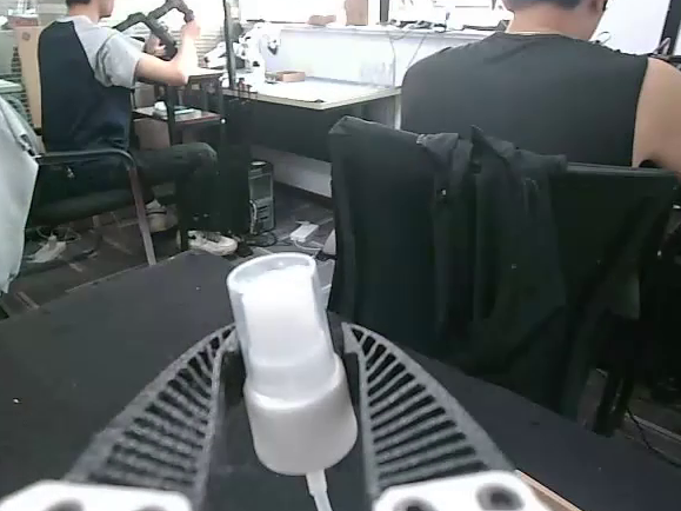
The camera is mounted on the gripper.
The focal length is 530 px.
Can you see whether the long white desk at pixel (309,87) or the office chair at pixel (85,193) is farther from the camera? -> The long white desk
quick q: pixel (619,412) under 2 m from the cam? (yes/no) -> Yes
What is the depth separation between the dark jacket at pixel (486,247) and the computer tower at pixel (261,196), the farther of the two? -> Around 1.7 m
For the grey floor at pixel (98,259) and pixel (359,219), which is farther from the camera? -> The grey floor at pixel (98,259)
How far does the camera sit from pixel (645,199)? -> Around 0.6 m
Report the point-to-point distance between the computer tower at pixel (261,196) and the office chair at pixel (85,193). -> Around 0.7 m
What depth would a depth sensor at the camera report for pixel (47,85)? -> Around 1.7 m
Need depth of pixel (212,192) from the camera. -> Around 2.1 m
